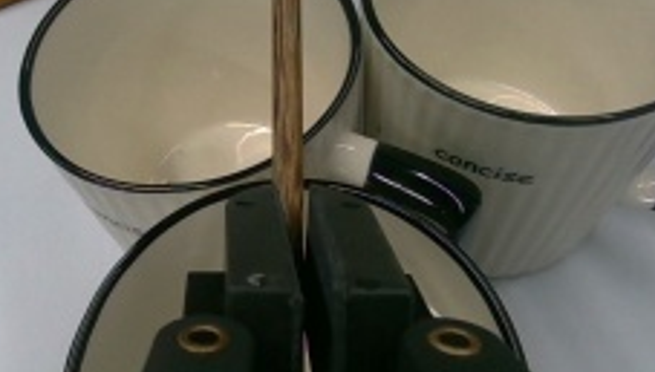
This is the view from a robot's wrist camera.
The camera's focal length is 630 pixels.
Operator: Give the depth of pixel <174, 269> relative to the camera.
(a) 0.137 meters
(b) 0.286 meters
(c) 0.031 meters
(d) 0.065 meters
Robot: (a)
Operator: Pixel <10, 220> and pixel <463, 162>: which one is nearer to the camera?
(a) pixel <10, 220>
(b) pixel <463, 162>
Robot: (b)
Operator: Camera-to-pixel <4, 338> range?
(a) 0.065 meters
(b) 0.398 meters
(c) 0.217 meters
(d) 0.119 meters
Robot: (c)
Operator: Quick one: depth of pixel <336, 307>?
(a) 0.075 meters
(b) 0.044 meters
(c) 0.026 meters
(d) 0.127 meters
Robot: (a)
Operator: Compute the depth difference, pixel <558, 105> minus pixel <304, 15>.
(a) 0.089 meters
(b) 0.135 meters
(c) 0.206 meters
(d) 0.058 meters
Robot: (d)
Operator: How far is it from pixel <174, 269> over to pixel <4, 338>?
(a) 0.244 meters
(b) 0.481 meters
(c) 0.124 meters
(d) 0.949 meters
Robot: (c)
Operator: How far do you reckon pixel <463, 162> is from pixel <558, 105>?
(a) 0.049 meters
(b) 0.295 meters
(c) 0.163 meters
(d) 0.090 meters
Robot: (d)
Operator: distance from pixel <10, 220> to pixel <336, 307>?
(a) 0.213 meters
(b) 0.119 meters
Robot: (a)
